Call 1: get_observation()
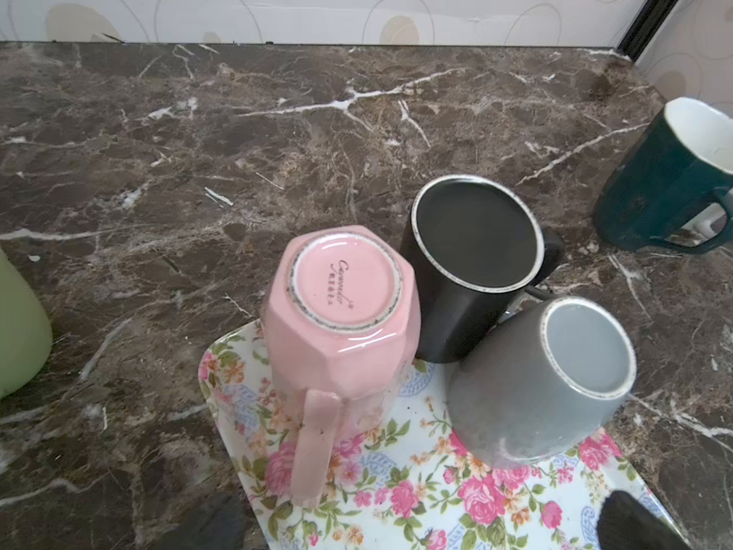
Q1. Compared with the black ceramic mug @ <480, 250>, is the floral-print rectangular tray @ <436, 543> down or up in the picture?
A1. down

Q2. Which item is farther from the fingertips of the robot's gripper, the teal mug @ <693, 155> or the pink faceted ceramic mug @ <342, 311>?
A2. the teal mug

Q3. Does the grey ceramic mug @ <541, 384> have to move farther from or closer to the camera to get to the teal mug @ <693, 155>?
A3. farther

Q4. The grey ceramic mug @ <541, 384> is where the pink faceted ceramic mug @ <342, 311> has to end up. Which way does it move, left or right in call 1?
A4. right

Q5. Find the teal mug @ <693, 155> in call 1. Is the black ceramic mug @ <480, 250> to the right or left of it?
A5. left

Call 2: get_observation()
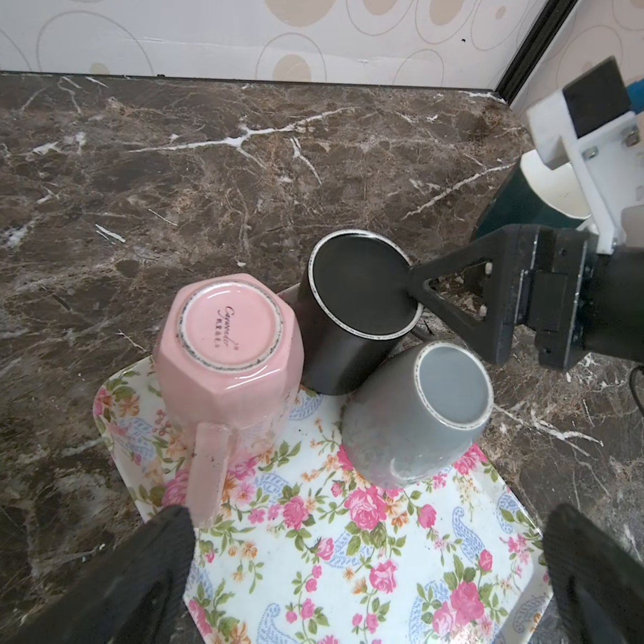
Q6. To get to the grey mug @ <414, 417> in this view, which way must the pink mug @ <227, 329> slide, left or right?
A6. right

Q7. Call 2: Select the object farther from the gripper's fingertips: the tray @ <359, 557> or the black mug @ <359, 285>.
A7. the tray

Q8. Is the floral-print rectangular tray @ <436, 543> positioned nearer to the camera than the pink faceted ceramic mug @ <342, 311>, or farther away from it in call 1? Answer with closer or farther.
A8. farther

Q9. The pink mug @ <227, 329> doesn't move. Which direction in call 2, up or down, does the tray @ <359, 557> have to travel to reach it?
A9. up

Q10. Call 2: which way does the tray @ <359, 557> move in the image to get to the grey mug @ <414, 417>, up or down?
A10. up

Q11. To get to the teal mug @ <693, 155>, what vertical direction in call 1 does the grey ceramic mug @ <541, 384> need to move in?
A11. up

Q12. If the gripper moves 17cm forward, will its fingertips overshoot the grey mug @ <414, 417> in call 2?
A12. yep

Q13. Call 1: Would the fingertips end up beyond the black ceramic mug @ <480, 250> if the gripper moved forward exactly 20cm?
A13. yep

